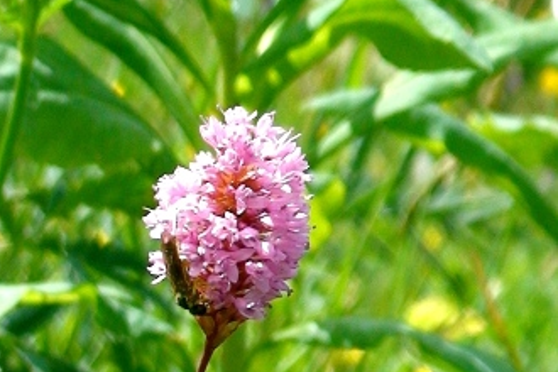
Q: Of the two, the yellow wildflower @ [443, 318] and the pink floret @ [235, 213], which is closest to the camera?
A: The pink floret
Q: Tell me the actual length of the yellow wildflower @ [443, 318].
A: Around 2.4 cm
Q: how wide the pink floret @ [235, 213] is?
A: Around 2.2 cm
